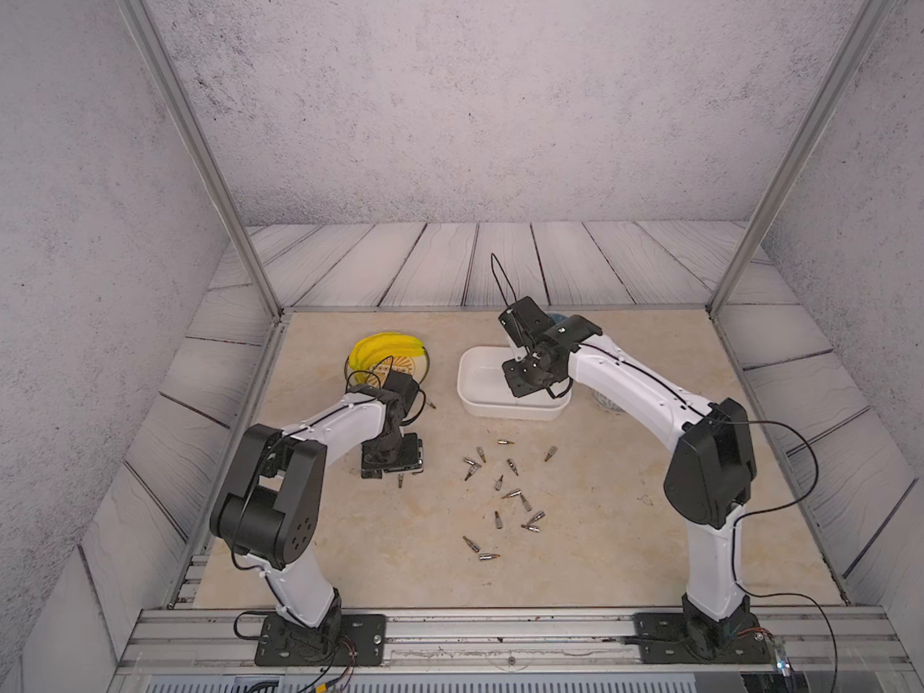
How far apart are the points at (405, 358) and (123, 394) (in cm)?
55.0
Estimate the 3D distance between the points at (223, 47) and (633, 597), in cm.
117.9
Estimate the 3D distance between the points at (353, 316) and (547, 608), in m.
0.812
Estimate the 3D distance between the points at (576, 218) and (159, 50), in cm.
84.7
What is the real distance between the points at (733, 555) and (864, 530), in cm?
42.4
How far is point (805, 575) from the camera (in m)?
0.813
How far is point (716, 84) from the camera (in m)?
0.855
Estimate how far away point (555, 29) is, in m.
0.791
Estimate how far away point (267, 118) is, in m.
0.895
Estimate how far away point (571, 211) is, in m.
1.061
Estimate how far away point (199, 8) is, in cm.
76.6
